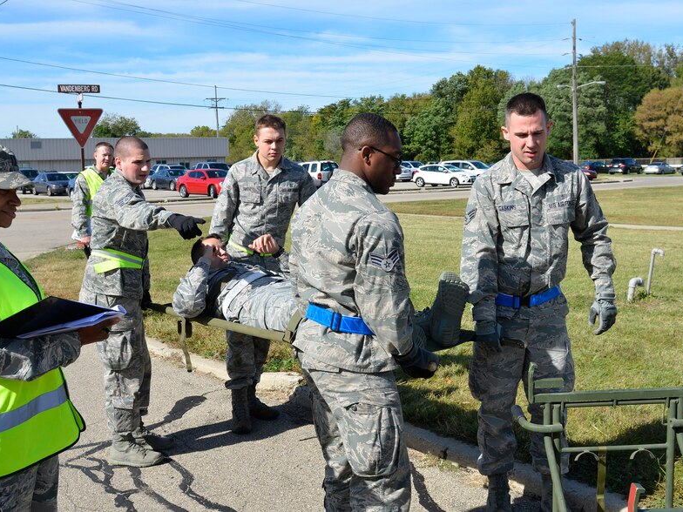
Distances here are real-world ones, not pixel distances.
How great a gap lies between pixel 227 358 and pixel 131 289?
1.03 metres

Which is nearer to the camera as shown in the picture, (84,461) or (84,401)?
(84,461)

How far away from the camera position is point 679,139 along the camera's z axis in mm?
77756

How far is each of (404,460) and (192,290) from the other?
207 centimetres

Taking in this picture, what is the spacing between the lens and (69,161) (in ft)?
225

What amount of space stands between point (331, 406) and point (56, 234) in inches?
736

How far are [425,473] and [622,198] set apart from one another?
2758 centimetres

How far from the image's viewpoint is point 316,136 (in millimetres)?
77583

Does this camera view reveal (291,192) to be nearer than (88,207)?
Yes

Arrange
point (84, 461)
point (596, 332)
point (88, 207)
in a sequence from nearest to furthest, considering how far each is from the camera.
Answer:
point (596, 332)
point (84, 461)
point (88, 207)

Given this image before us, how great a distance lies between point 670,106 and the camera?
7679 cm

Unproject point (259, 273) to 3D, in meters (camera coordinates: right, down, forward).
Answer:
(-0.58, 0.13, 4.87)

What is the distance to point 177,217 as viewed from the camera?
413 centimetres

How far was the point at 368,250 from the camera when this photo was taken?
2.71m

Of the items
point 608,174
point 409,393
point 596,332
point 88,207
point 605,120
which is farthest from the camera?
point 605,120

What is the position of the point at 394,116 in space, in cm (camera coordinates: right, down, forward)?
(589, -1565, 7796)

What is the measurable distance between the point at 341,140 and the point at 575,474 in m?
2.60

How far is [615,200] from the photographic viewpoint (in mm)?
28495

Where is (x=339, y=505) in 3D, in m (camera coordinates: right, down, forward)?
(-0.01, 1.16, 3.24)

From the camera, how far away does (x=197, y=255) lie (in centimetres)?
488

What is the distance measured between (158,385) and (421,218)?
15965 millimetres

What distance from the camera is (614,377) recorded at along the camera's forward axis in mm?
5756

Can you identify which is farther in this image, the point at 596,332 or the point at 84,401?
the point at 84,401
